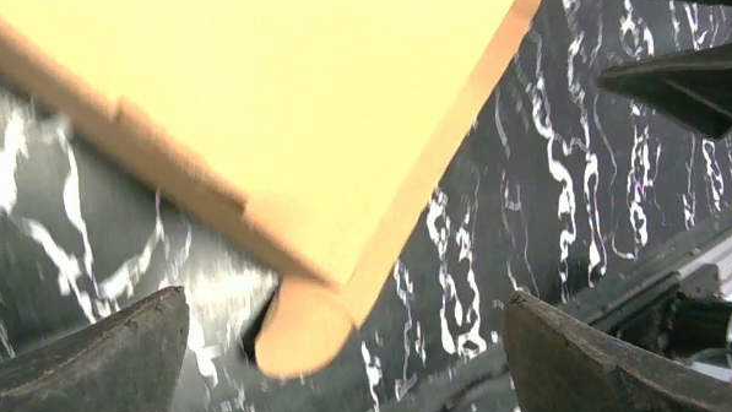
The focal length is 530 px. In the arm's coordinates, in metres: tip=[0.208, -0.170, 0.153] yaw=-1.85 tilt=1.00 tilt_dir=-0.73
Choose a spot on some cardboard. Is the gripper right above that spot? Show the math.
Cardboard: pixel (272, 69)
Going straight down, the gripper lands at: (190, 267)
Error right in the image ≈ 0.014 m
Error up in the image ≈ 0.085 m
Image right, in the arm's axes = (cos(yaw), sin(yaw)) = (cos(-1.85), sin(-1.85)) = (-0.276, -0.961)
Image up, in the arm's axes = (-sin(yaw), cos(yaw)) = (0.961, -0.276)
Move = error right × image right + error up × image up = 0.014 × (-0.276, -0.961) + 0.085 × (0.961, -0.276) = (0.078, -0.037) m
New position = tip + move = (0.208, -0.170) + (0.078, -0.037) = (0.286, -0.207) m
Distance to move = √(0.078² + (-0.037)²) = 0.086 m
Lined up (within 0.02 m)? 0.086 ≥ 0.02, so no
